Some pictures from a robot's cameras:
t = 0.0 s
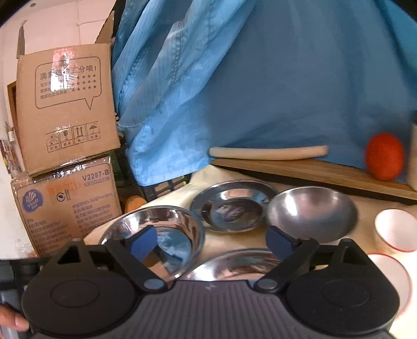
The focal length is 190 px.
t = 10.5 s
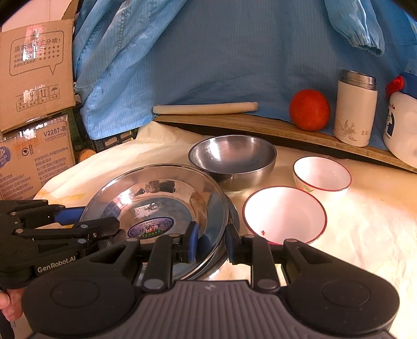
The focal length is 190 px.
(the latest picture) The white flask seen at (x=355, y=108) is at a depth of 20.1 centimeters.
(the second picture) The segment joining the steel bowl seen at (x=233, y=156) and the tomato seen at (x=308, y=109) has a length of 14.3 centimeters.
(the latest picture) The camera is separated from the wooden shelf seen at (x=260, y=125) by 31.3 centimeters.
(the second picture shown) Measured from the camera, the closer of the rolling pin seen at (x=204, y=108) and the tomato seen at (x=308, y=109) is the tomato.
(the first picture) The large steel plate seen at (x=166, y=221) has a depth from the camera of 31.1 centimeters.
